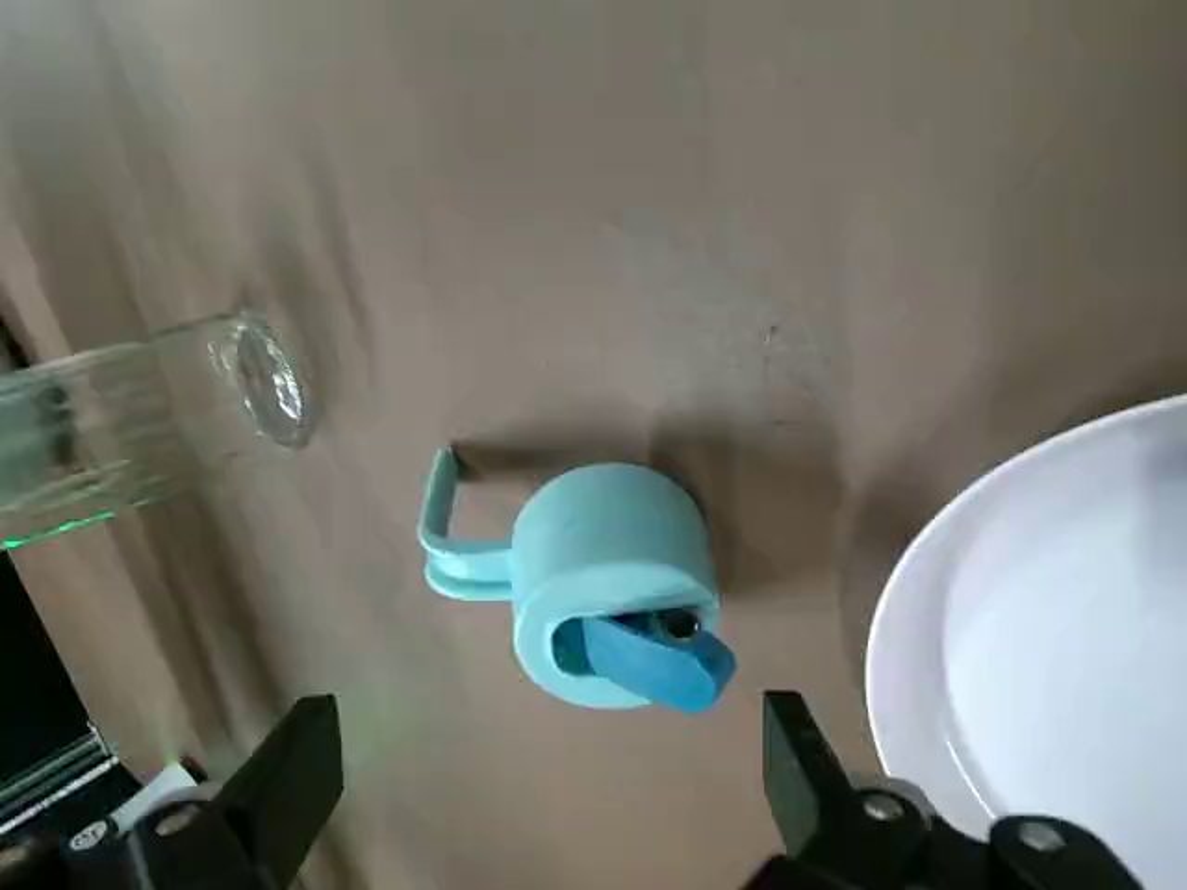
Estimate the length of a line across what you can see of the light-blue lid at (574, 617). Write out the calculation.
True size ≈ 7.2 cm
Opposite edges: (567, 703), (588, 464)
Size in pixels = √((588 − 567)² + (703 − 464)²) = 240 px
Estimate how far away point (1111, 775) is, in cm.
17.9
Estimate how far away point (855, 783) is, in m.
0.107
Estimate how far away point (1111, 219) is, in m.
0.144
